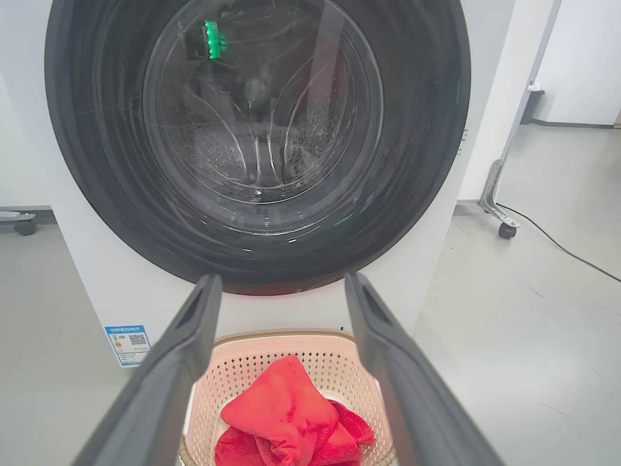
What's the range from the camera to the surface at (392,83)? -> about 385 millimetres
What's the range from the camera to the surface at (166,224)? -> about 398 millimetres
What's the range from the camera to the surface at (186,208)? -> about 405 millimetres
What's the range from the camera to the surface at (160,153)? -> about 388 millimetres
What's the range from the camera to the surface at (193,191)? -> about 408 millimetres
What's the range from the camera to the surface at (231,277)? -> about 437 millimetres
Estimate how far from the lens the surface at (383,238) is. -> about 453 millimetres
